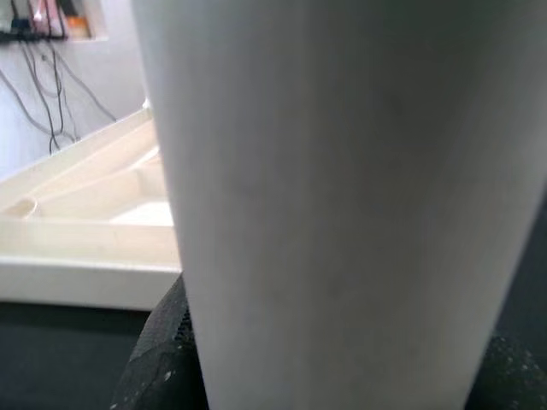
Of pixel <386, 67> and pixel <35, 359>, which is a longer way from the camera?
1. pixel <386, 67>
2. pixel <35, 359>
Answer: 2.
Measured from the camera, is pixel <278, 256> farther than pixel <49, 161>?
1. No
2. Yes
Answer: 1.
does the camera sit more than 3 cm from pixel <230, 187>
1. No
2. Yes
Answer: 2.
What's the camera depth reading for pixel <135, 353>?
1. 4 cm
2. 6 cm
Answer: 2.
